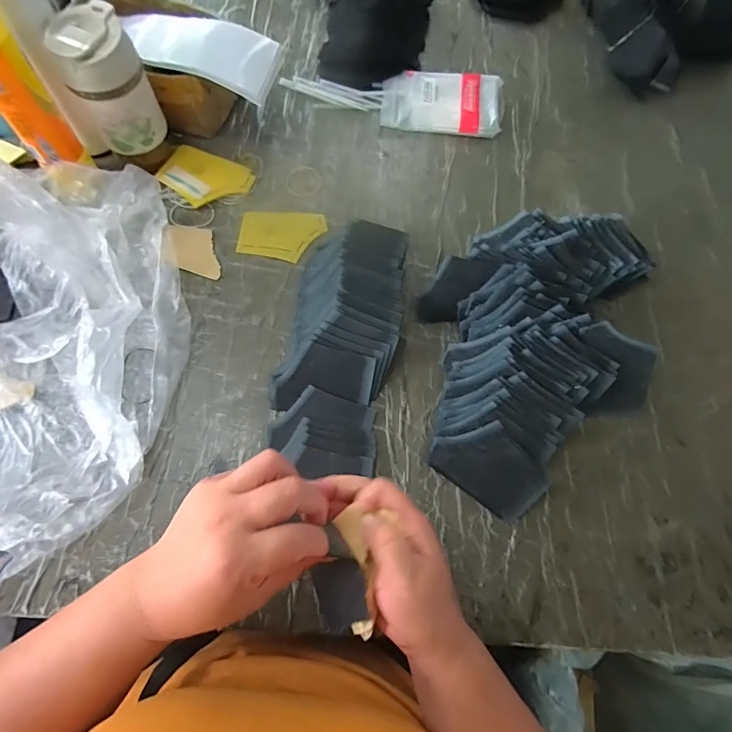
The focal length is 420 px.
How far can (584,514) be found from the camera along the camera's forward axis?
0.426 metres

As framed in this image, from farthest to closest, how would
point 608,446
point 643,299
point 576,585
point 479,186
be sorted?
point 479,186, point 643,299, point 608,446, point 576,585

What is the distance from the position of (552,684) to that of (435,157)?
649 mm

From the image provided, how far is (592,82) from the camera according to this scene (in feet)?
2.188

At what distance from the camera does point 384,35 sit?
625mm

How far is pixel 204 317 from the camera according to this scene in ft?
1.587

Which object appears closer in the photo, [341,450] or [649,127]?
[341,450]

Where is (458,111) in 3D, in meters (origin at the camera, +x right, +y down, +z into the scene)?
(0.130, -0.360, 0.599)

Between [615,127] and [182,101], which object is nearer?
[182,101]

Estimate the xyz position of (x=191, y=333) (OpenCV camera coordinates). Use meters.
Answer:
(-0.196, -0.036, 0.472)

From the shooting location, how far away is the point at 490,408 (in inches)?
16.65

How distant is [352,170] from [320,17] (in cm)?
31.5

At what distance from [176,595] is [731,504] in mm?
517

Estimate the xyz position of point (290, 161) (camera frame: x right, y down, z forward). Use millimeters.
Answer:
(-104, -280, 579)

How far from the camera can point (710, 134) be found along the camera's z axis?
617mm

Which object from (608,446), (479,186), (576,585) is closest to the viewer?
(576,585)

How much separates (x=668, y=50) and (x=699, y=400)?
489 mm

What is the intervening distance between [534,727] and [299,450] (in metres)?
0.274

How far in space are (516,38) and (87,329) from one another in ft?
2.507

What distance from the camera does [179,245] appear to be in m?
0.511

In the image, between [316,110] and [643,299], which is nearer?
[643,299]

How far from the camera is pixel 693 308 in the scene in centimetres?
51.0

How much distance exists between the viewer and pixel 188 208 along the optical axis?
1.745ft
